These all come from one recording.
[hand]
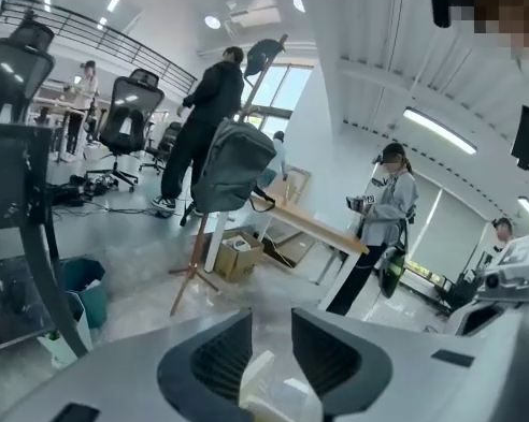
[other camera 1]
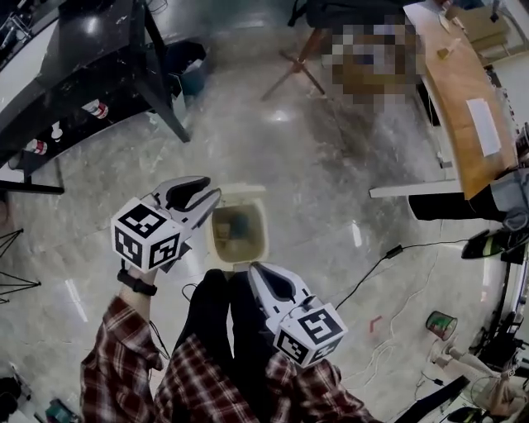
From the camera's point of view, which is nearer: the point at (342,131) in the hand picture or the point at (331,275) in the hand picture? the point at (331,275) in the hand picture
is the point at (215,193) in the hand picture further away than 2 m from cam no
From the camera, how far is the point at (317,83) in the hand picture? approximately 3.61 m
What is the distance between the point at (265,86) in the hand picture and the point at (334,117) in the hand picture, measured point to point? approximately 2.89 m
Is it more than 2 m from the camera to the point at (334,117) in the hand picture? yes
